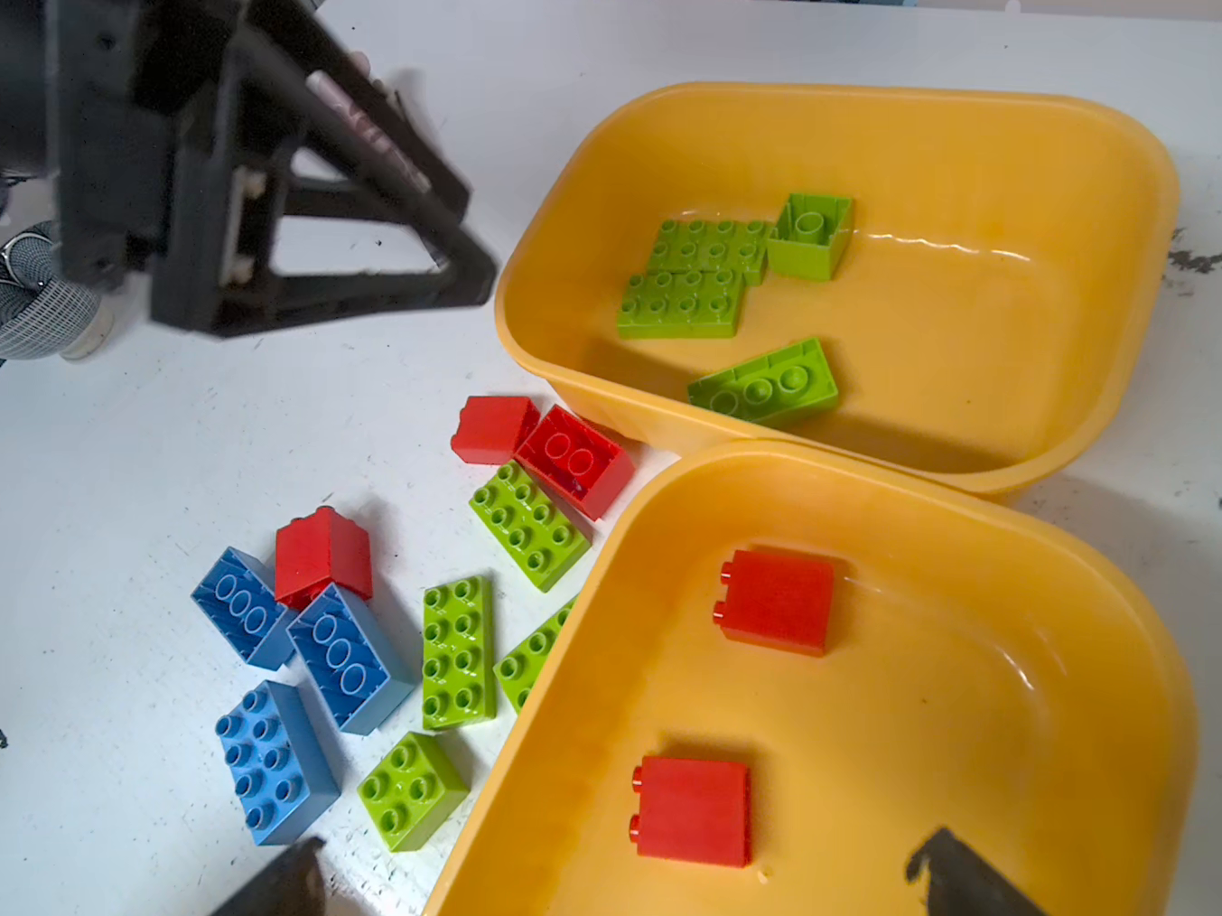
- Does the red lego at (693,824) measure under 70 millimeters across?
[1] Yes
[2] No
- 1
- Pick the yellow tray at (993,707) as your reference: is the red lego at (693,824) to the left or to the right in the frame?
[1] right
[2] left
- 2
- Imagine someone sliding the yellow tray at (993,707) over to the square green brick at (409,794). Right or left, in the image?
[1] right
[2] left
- 2
